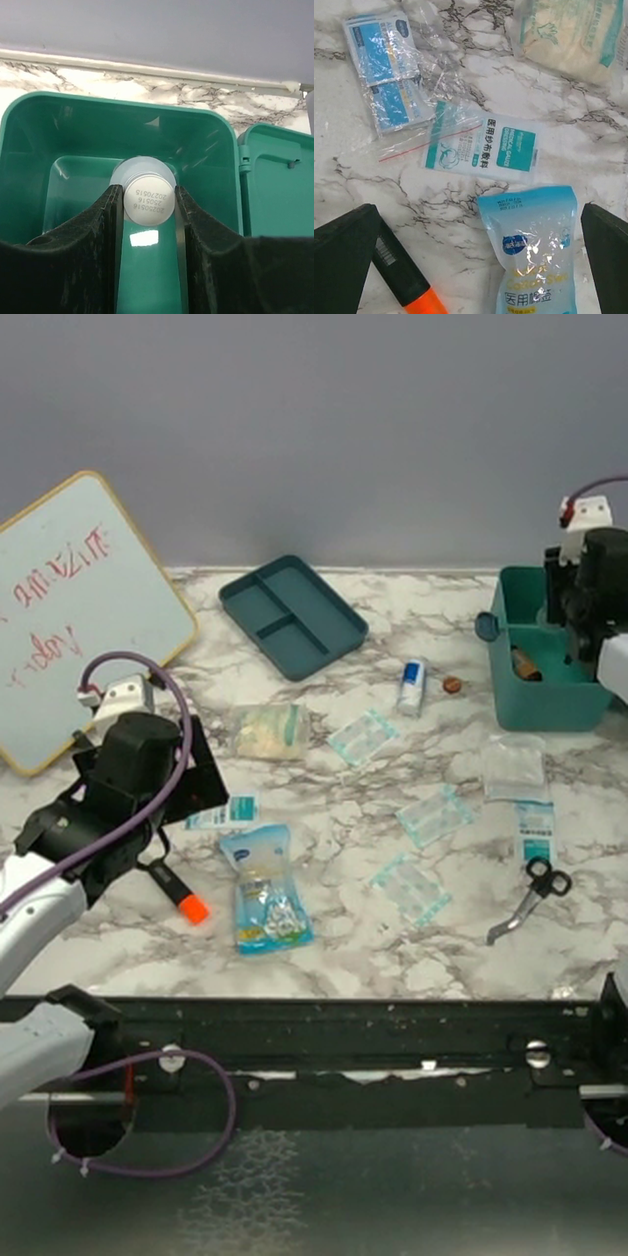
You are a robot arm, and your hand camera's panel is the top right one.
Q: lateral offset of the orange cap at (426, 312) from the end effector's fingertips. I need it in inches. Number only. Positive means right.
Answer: -2.0
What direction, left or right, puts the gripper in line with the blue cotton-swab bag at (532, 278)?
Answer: right
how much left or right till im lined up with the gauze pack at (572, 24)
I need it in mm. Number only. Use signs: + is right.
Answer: 76
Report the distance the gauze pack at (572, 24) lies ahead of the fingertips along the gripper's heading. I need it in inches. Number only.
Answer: 8.6
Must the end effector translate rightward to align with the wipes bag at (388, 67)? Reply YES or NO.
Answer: NO.
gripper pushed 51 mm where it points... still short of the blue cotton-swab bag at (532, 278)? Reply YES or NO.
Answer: NO.
